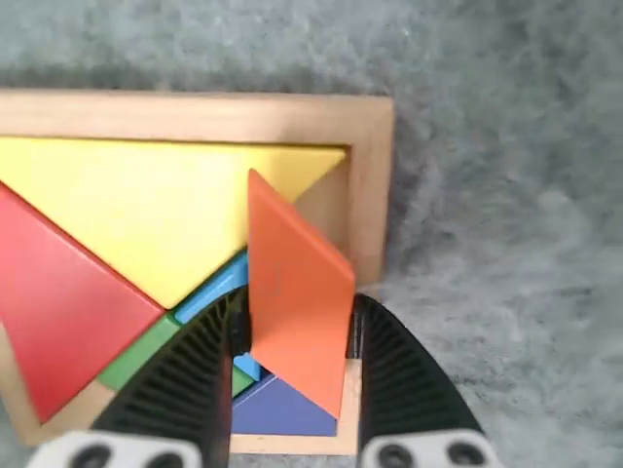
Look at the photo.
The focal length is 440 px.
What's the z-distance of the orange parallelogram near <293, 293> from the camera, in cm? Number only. 10.9
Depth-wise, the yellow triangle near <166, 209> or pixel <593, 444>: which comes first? yellow triangle near <166, 209>
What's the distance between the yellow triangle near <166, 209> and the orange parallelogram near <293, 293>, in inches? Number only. 1.6
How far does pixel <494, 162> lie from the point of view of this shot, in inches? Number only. 4.7
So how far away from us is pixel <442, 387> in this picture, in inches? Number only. 3.5
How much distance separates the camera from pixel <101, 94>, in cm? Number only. 10.5
